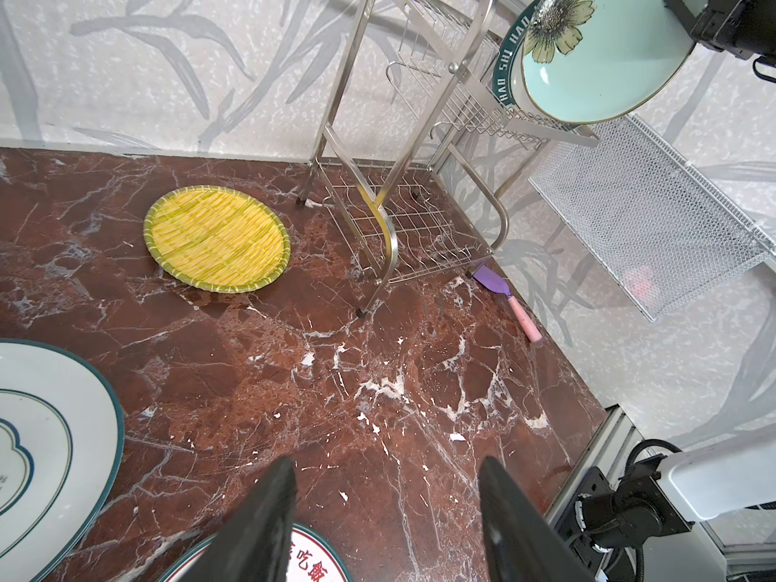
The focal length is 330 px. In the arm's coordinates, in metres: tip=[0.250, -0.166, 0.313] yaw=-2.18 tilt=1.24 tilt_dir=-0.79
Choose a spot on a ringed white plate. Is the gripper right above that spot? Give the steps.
Ringed white plate: at (23, 407)
Spot straight below the gripper: (233, 566)
Gap right in the image ≈ -0.200 m
Gap up in the image ≈ 0.096 m
Image right, in the arm's axes = (cos(yaw), sin(yaw)) = (cos(-2.18), sin(-2.18)) = (-0.572, -0.820)
Image up, in the arm's axes = (-sin(yaw), cos(yaw)) = (0.820, -0.572)
Move = gap right × image right + gap up × image up = -0.200 × (-0.572, -0.820) + 0.096 × (0.820, -0.572) = (0.193, 0.109) m
New position = tip + move = (0.250, -0.166) + (0.193, 0.109) = (0.443, -0.057) m
Distance to move = √(0.193² + 0.109²) = 0.222 m
Lined up (within 0.02 m)? 0.222 ≥ 0.02, so no
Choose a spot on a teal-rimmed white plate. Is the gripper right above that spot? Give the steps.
Teal-rimmed white plate: at (314, 556)
Spot straight below the gripper: (233, 566)
Gap right in the image ≈ 0.069 m
Gap up in the image ≈ 0.007 m
Image right, in the arm's axes = (cos(yaw), sin(yaw)) = (cos(-2.18), sin(-2.18)) = (-0.572, -0.820)
Image up, in the arm's axes = (-sin(yaw), cos(yaw)) = (0.820, -0.572)
Move = gap right × image right + gap up × image up = 0.069 × (-0.572, -0.820) + 0.007 × (0.820, -0.572) = (-0.034, -0.061) m
New position = tip + move = (0.250, -0.166) + (-0.034, -0.061) = (0.216, -0.227) m
Distance to move = √((-0.034)² + (-0.061)²) = 0.070 m
Lined up (within 0.02 m)? 0.070 ≥ 0.02, so no
